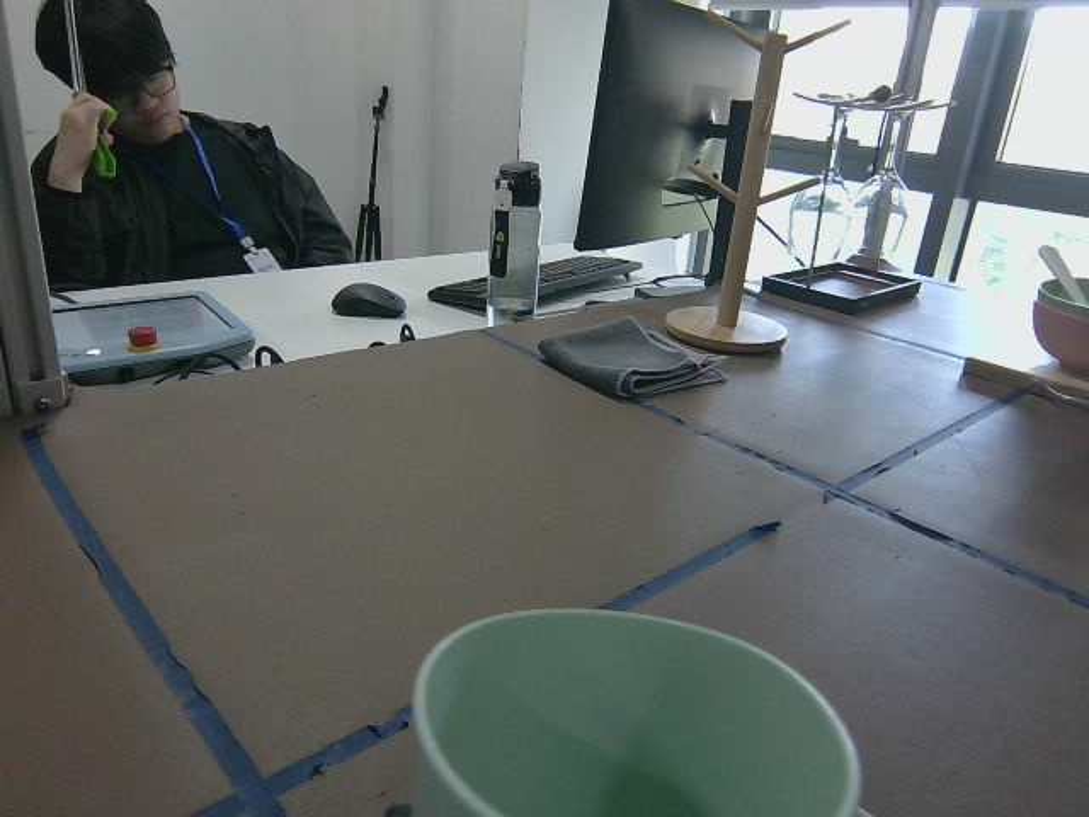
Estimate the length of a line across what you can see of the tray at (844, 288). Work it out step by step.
Physical size ≈ 16.8 cm
Edges: (775, 274), (902, 299)
Apparent size = √((902 − 775)² + (299 − 274)²) = 129 px
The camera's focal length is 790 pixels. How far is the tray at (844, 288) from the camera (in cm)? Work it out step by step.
Distance from the camera = focal length × physical size ÷ apparent size = 790 × 16.8 ÷ 129 = 102.9 cm
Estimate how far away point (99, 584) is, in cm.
37.6
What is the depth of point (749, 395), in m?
0.680
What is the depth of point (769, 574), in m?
0.427
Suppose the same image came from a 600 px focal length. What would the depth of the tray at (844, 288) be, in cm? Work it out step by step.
Distance from the camera = focal length × physical size ÷ apparent size = 600 × 16.8 ÷ 129 = 78.1 cm
